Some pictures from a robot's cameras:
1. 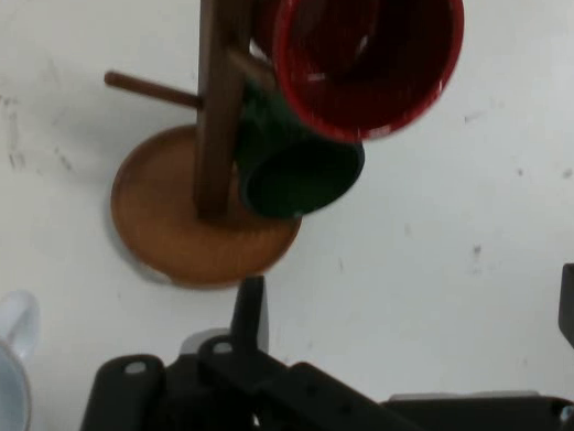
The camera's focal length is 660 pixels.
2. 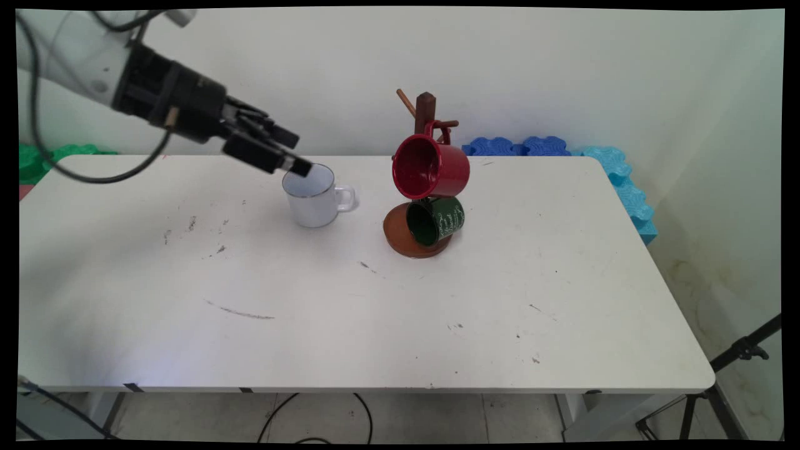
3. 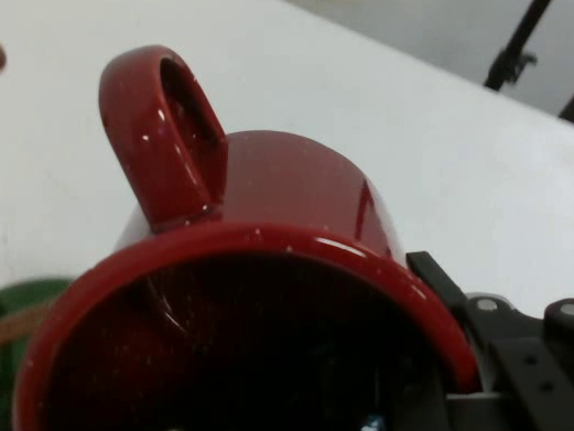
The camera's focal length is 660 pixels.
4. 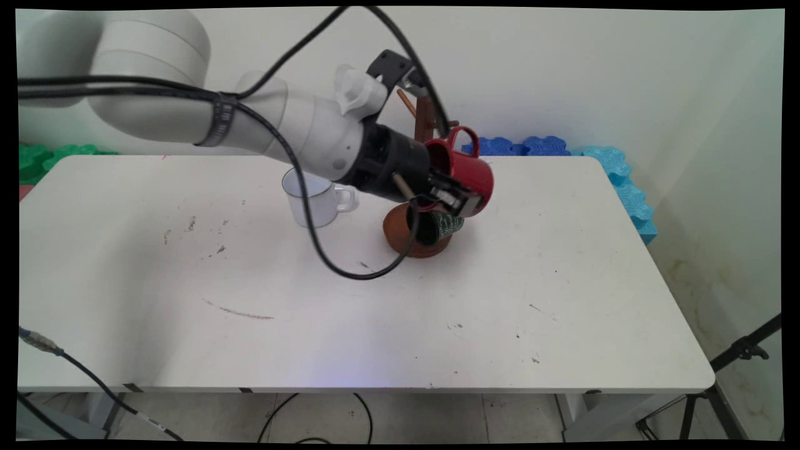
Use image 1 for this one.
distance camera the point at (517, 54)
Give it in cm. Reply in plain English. I'd say 66.1cm.
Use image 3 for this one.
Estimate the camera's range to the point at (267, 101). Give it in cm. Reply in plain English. Its depth is about 56.1cm.
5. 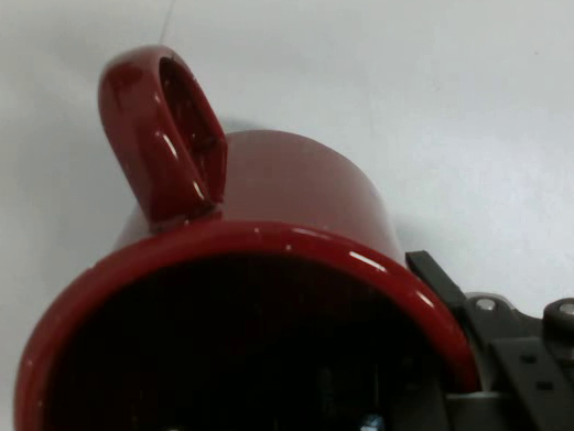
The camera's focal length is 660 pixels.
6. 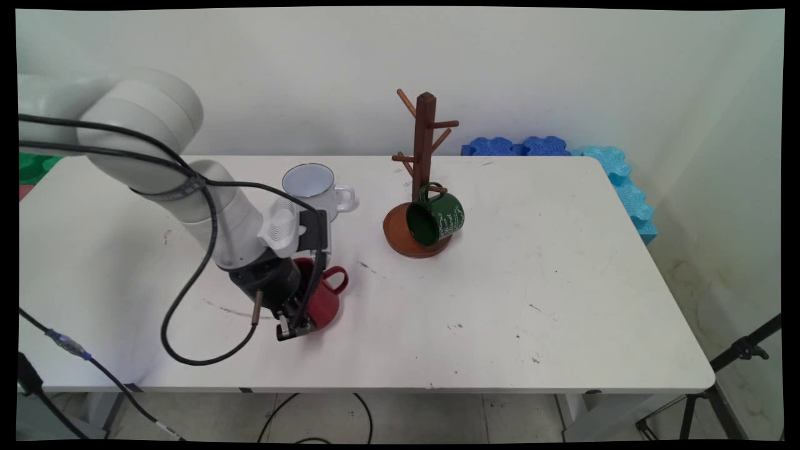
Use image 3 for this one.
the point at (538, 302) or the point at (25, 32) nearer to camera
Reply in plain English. The nearer one is the point at (538, 302).
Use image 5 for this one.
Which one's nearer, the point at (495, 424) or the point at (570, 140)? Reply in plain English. The point at (495, 424) is closer.
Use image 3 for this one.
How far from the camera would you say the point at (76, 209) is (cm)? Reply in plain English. The camera is 46.7cm from the point at (76, 209).
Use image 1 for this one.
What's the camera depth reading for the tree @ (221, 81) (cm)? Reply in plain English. Close to 38.0cm.
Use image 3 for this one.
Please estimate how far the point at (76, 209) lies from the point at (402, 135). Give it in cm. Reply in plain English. 26.5cm
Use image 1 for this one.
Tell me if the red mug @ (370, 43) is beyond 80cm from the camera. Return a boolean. False
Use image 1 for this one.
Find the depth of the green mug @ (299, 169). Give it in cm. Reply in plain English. It's roughly 48.1cm from the lens.
